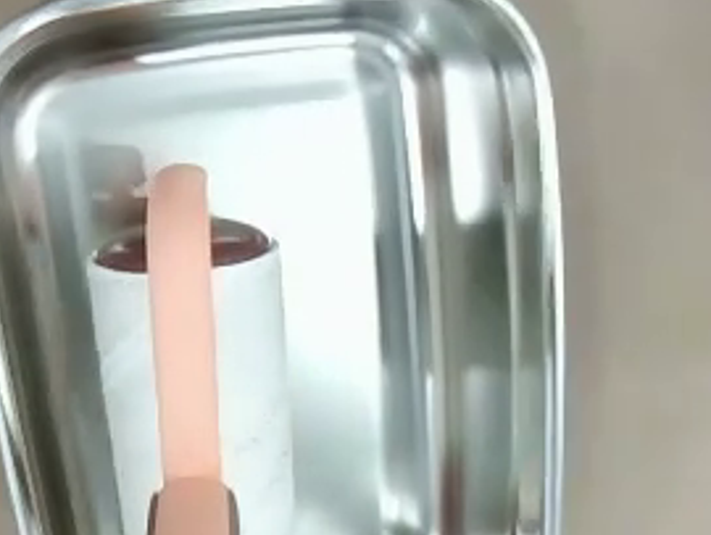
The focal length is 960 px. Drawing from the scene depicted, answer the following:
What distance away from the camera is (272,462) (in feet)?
0.672

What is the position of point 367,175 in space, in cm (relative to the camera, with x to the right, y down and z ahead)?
(0.4, -2.5, 25.9)

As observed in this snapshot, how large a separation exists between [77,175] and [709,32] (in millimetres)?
197

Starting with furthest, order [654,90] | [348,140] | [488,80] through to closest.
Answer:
[654,90]
[348,140]
[488,80]

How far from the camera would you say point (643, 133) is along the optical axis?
28.4cm

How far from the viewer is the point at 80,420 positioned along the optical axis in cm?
24.5

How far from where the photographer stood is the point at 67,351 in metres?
0.241

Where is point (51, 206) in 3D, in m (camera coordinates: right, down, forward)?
(-0.076, -0.016, 0.233)

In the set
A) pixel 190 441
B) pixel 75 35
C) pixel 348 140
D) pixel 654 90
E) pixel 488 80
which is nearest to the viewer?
pixel 190 441

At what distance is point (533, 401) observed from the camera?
0.231 metres

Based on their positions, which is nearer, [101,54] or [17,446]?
[17,446]

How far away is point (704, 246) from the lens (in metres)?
0.299

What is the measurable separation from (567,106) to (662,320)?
7.6cm

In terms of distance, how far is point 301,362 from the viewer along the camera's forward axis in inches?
10.33

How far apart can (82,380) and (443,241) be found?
0.339ft

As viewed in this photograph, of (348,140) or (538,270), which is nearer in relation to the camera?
(538,270)

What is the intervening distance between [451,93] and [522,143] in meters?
0.031

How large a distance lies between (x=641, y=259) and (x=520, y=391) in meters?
0.082

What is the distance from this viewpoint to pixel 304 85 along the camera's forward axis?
24.8 centimetres

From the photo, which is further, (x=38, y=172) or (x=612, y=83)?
(x=612, y=83)

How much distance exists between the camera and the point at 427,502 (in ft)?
0.911

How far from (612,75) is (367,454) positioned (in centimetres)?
13.4

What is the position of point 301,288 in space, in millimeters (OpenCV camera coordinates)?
(-14, 6, 259)
